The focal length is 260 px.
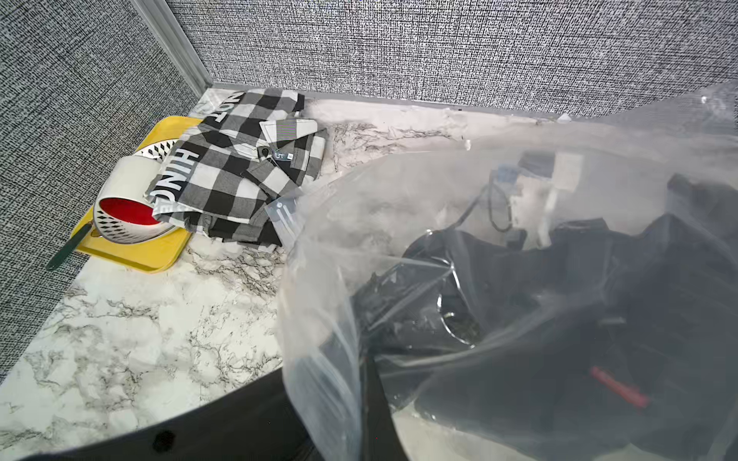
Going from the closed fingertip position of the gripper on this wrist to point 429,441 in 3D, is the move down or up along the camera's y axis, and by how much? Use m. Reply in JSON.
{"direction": "down", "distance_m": 0.181}

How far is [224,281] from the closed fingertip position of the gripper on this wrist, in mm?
377

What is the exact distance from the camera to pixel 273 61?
1.944 feet

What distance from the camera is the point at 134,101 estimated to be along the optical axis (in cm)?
55.1

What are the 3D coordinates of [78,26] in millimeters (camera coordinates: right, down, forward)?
(-491, -322, 450)

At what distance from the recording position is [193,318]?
0.38 metres

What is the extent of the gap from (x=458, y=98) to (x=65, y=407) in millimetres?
790

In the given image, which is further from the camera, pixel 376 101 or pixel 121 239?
pixel 376 101

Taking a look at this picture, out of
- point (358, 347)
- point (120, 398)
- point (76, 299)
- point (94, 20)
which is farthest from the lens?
point (94, 20)

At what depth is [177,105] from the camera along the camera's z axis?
63.9cm

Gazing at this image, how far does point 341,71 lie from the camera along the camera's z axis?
567 mm

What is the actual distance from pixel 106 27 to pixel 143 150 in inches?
8.59

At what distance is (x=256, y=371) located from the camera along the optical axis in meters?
0.34

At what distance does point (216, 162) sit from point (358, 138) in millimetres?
262

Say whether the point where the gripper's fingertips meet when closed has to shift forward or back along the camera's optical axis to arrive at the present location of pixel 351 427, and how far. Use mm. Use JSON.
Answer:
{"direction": "back", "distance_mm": 30}

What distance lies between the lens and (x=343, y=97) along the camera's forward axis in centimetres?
58.3

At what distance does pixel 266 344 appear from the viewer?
35.9cm

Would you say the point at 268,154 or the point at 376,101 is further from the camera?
the point at 376,101

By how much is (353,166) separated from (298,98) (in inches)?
7.44

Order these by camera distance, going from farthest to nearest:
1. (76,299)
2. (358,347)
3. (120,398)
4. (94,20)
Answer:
(94,20), (76,299), (120,398), (358,347)

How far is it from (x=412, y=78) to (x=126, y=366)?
66.3cm

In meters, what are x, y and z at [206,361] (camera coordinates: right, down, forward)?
(-0.210, 0.177, 0.355)

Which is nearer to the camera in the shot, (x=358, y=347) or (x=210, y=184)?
(x=358, y=347)

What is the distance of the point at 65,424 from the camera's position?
1.107 ft

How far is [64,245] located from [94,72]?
0.30m

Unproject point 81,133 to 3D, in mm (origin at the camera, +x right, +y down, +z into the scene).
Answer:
(-522, -158, 483)

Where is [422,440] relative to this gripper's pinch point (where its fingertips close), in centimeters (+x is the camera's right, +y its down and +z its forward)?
(7.1, 18.1, 20.0)
